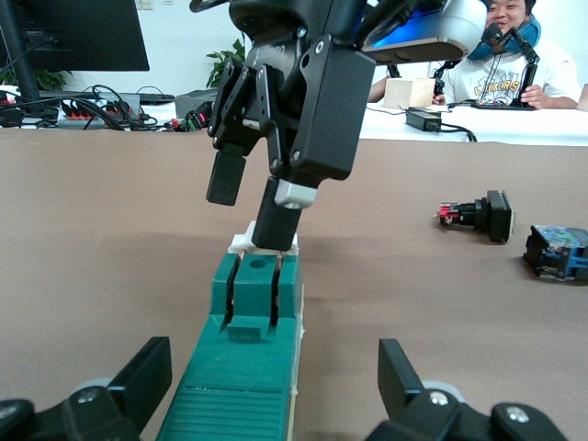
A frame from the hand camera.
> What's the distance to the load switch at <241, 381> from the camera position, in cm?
Approximately 13.7 cm
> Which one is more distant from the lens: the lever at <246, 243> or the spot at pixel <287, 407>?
The lever at <246, 243>
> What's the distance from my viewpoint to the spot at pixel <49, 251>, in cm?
Approximately 27.9 cm
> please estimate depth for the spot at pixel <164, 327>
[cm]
Approximately 20.6 cm
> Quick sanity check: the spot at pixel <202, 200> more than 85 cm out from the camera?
Nope
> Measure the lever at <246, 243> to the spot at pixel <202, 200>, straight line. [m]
Approximately 0.202 m
